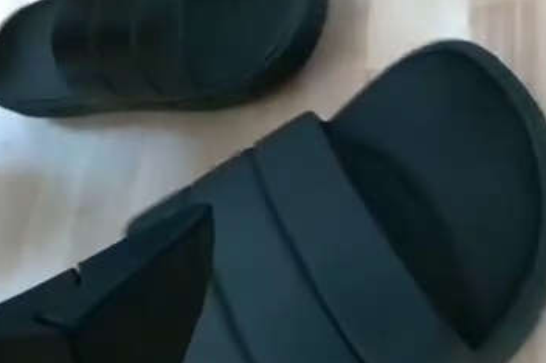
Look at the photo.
How far past the fingertips, in the pointing direction, is the ribbed strap near [413, 351]?
roughly 2.0 centimetres
Could you work out how far sideways the hand must move to line up with the ribbed strap near [413, 351]?
right by 1.0 centimetres
Along the tool's up/down axis, how far is the ribbed strap near [413, 351] from the gripper's pointing line?
down by 5.6 centimetres
